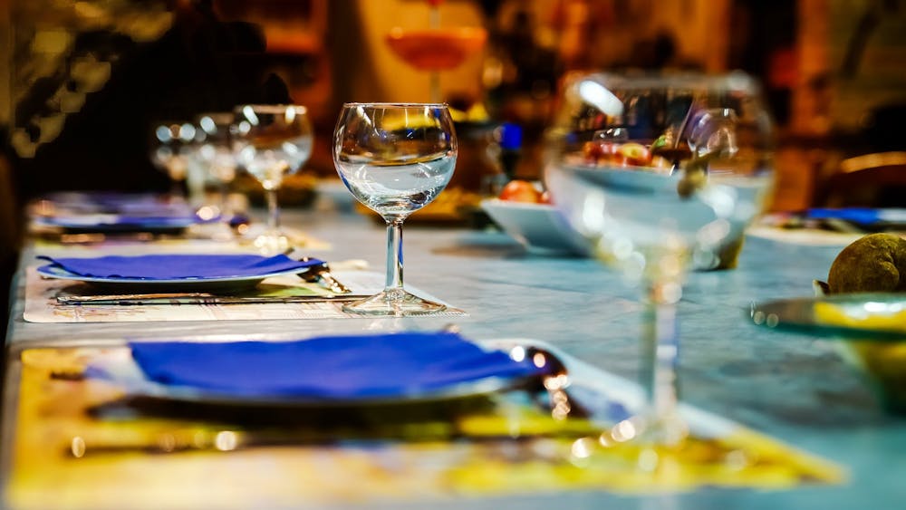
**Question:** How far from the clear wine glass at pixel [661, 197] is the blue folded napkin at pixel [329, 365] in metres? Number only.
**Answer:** 0.2

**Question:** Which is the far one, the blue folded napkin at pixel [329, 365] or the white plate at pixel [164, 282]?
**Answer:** white plate

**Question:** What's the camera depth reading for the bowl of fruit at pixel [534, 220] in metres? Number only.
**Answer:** 1.7

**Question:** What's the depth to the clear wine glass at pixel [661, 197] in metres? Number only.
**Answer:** 0.9

